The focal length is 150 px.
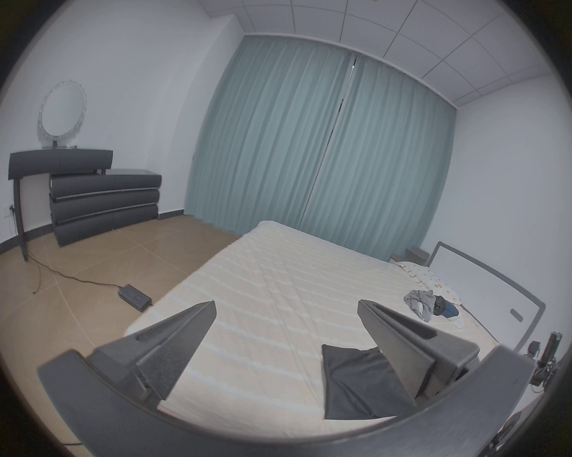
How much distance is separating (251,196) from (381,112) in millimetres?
1917

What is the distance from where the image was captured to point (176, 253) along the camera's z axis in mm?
1164

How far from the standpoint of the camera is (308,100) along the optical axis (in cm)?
147.0

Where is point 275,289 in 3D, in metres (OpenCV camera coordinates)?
(-0.041, 0.236, 0.580)

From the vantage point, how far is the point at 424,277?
1.10 m

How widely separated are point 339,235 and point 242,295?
1.56m

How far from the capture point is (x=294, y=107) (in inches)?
59.64

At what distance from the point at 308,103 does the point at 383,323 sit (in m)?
2.08

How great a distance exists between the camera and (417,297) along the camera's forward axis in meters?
0.73

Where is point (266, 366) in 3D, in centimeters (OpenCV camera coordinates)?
(-4.4, 32.1, 28.4)

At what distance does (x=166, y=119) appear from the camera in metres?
1.27

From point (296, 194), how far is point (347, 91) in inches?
56.69

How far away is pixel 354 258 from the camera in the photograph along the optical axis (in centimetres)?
129.2

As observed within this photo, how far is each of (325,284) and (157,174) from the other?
201.1 centimetres

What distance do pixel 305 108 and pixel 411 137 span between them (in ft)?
4.45

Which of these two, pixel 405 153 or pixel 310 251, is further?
pixel 405 153

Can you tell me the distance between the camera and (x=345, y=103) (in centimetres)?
142.4

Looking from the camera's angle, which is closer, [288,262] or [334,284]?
[334,284]

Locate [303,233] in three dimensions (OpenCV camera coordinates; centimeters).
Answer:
(17.7, 4.2, 155.7)

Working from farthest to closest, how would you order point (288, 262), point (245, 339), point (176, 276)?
point (176, 276)
point (288, 262)
point (245, 339)

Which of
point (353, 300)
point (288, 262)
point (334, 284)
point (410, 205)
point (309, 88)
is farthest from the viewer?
point (410, 205)

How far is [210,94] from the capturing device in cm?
146.9
